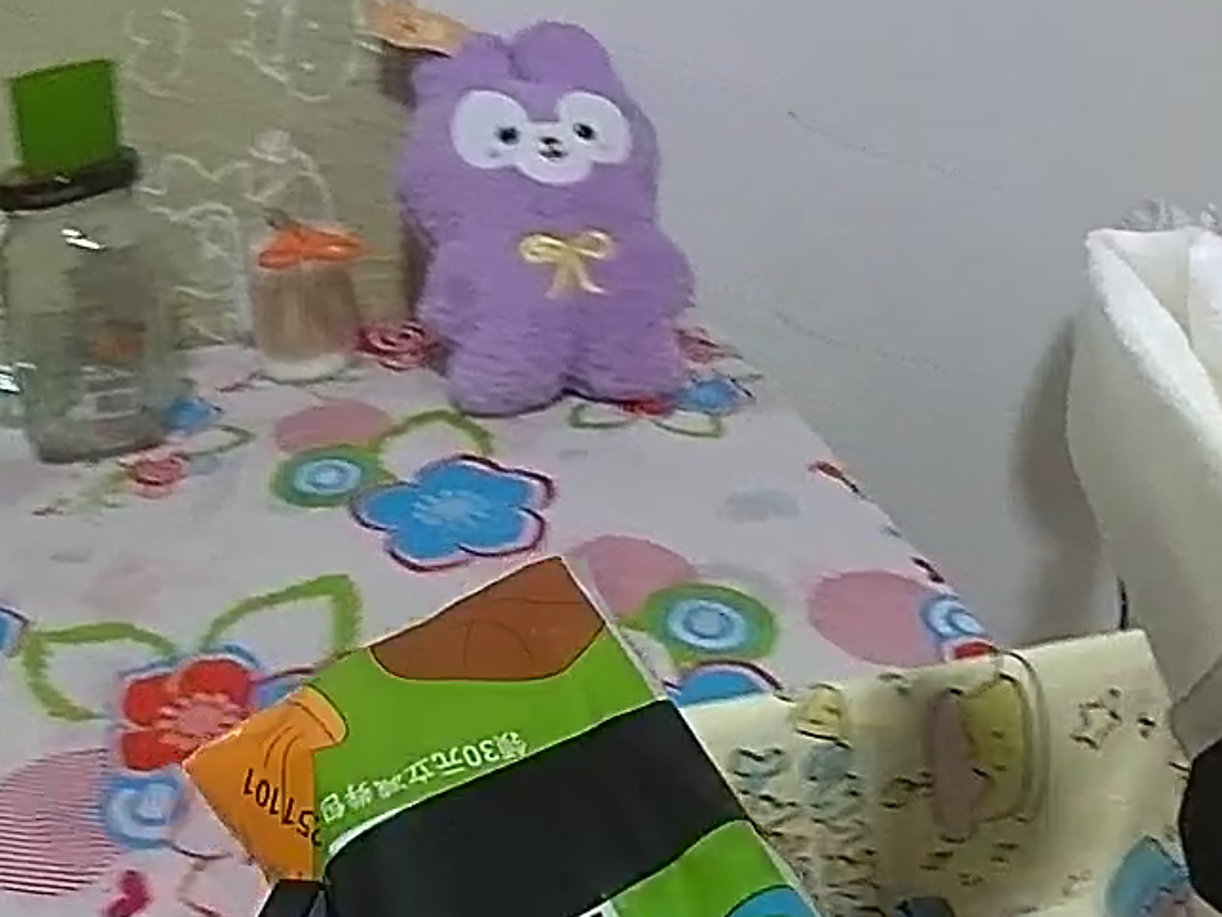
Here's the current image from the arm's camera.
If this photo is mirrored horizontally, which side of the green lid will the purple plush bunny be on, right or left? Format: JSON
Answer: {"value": "left"}
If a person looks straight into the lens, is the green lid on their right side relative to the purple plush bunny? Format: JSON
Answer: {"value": "yes"}
